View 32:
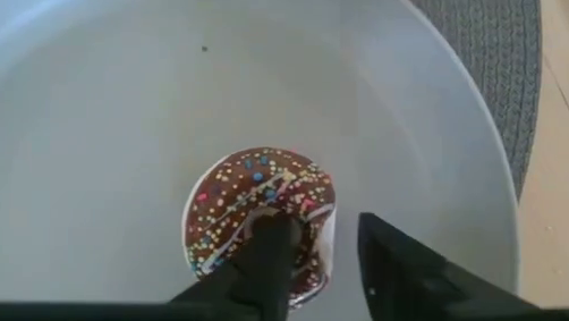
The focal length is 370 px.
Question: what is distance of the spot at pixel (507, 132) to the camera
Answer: about 5 inches

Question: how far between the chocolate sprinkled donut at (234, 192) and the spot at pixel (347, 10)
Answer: about 3 inches

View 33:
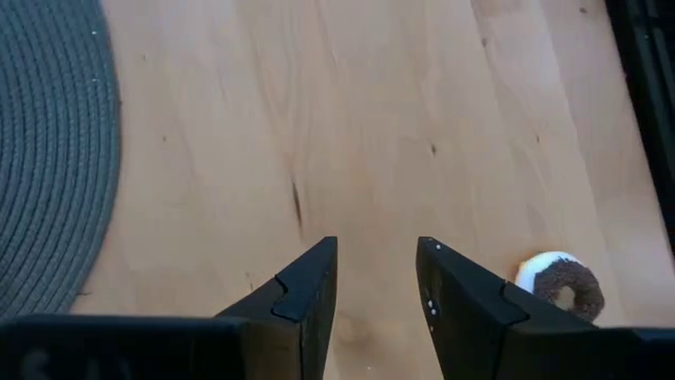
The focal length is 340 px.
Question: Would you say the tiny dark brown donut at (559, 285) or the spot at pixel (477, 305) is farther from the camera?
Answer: the tiny dark brown donut at (559, 285)

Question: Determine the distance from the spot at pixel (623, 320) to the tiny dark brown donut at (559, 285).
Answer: about 3 inches

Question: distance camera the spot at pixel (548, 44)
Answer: about 9 inches

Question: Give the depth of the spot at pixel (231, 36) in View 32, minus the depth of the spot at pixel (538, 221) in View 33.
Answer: -4 inches

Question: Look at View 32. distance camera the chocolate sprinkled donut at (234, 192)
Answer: about 4 inches

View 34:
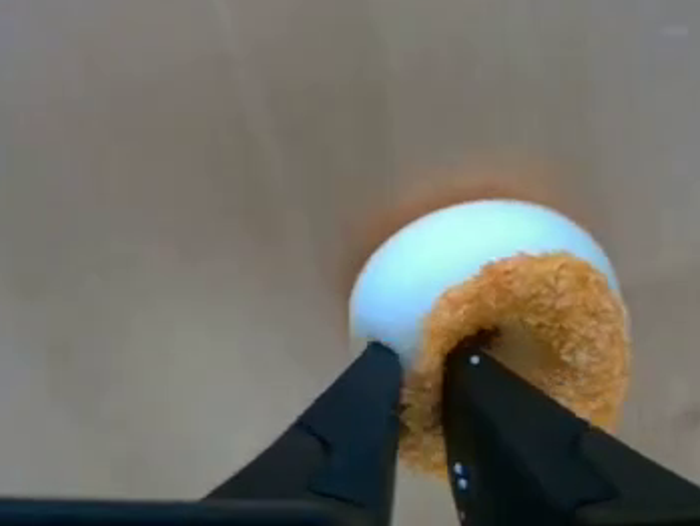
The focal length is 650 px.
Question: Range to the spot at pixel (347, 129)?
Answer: about 4 inches

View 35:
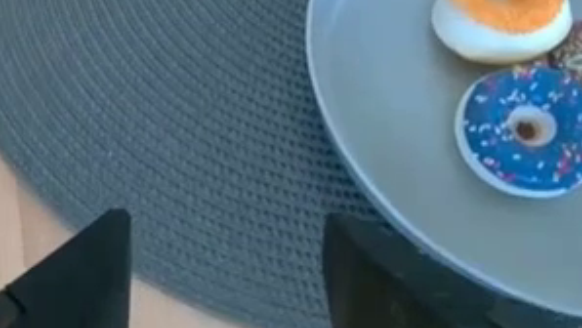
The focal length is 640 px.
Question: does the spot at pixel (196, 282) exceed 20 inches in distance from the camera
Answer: nope

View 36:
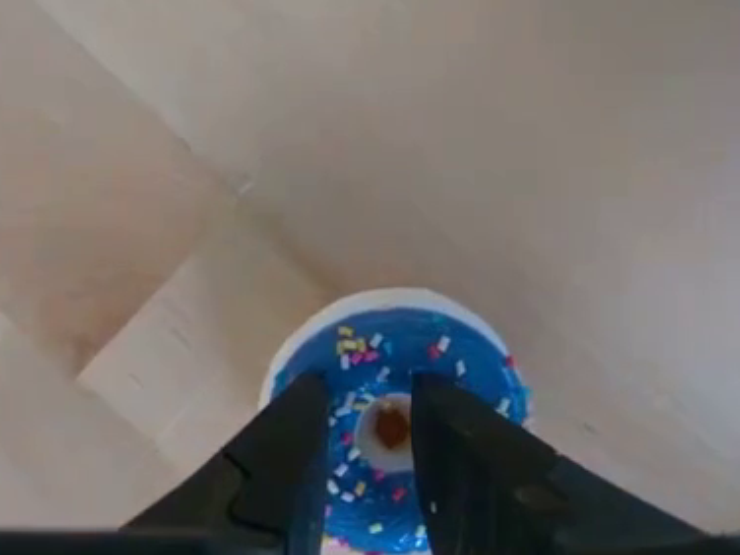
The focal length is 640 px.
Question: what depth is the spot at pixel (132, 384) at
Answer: about 5 inches

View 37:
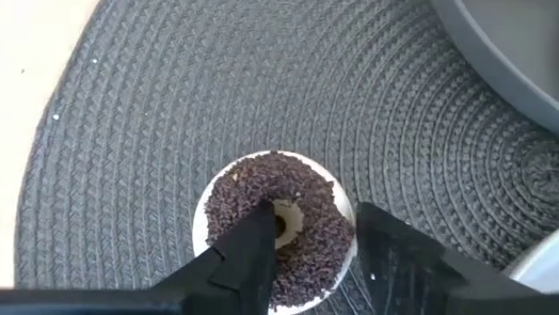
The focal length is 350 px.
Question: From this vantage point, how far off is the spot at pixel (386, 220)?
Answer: about 4 inches

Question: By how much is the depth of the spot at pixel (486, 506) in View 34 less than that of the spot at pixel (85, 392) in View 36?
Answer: 2 inches

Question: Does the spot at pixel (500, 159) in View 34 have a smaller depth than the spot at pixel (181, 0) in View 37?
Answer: yep

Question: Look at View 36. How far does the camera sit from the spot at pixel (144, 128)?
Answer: about 4 inches

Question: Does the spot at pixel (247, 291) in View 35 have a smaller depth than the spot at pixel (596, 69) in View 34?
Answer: nope

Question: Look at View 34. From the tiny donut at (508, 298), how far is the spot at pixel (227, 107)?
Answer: about 2 inches

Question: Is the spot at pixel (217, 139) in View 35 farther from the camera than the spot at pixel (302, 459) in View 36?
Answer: yep

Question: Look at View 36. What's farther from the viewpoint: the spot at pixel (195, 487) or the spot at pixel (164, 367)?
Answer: the spot at pixel (164, 367)

